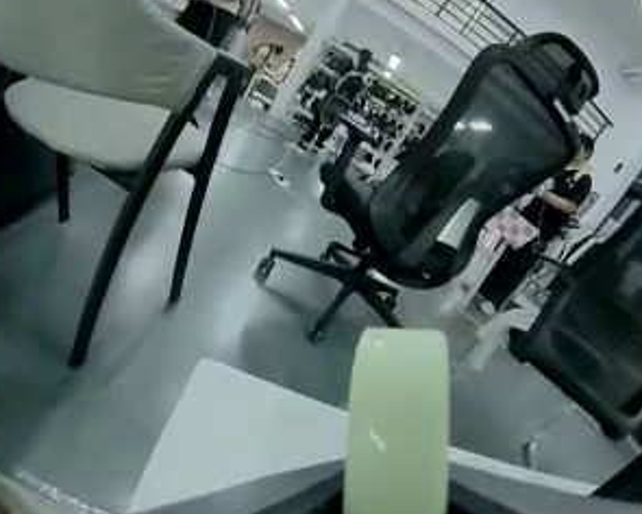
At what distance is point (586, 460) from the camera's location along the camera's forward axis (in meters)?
1.18

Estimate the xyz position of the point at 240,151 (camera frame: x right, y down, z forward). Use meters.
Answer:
(-0.668, -0.866, 2.698)

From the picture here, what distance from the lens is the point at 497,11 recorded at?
14.487 ft

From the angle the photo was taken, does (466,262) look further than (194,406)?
Yes

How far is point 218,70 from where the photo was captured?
50.5 cm

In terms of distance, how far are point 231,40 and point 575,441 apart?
3.23 meters

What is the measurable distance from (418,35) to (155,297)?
5624 millimetres

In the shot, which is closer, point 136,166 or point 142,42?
point 142,42

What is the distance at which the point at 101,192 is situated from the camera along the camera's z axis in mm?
1201

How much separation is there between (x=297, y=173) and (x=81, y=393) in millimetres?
2653

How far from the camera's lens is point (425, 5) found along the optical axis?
181.35 inches

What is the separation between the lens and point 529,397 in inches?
57.63

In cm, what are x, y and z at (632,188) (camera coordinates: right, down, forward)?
(496.8, -130.5, 391.4)

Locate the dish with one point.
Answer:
(401, 469)

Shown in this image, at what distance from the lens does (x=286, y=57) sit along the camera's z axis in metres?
5.42

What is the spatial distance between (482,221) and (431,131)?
0.36m

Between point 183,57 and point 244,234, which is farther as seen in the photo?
point 244,234

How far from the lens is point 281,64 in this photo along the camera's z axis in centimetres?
545.6
